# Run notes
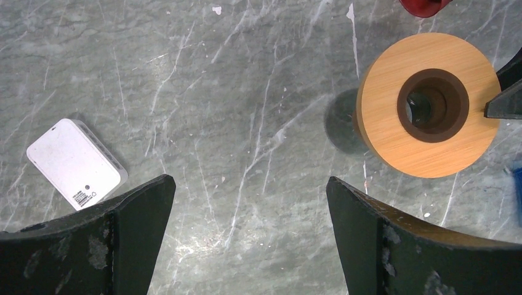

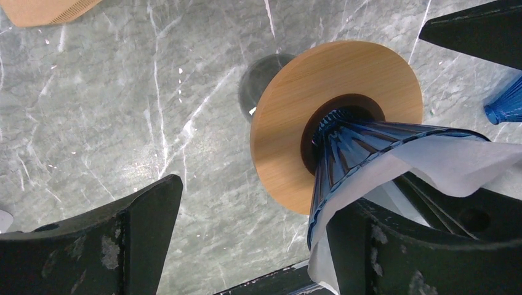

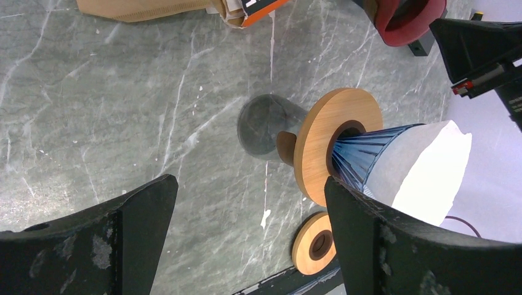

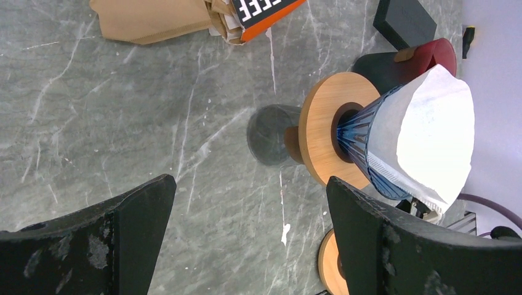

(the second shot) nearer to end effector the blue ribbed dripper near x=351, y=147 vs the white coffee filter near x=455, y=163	the blue ribbed dripper
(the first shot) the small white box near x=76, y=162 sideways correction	left 0.22 m
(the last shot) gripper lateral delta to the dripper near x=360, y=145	right 0.08 m
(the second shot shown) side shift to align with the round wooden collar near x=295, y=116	right 0.03 m
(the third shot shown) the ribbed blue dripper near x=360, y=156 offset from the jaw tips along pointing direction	0.05 m
